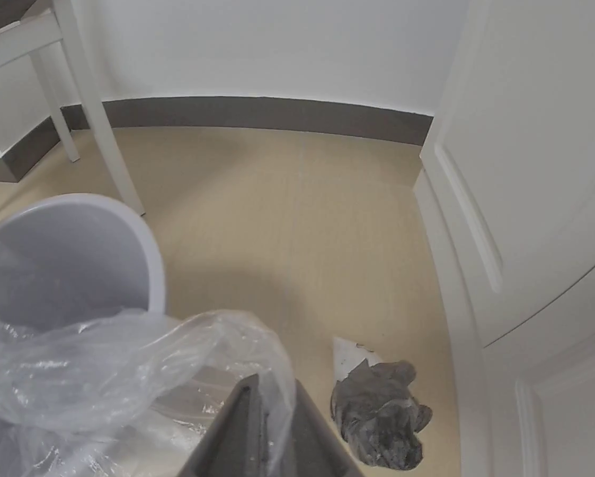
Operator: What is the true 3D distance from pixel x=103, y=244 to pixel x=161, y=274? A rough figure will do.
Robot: Pixel x=161, y=274 lies at a distance from pixel x=103, y=244 of about 12 cm.
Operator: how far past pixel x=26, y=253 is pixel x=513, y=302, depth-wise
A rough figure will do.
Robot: Relative to pixel x=26, y=253, pixel x=513, y=302 is further back by 6 cm.
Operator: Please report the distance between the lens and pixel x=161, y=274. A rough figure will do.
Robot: Pixel x=161, y=274 lies at roughly 15 cm from the camera.
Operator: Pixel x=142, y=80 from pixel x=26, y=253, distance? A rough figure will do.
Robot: From pixel x=142, y=80 to pixel x=26, y=253 it is 65 cm.
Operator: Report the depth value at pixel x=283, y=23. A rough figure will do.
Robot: The distance between the lens and pixel x=283, y=23 is 52 cm.
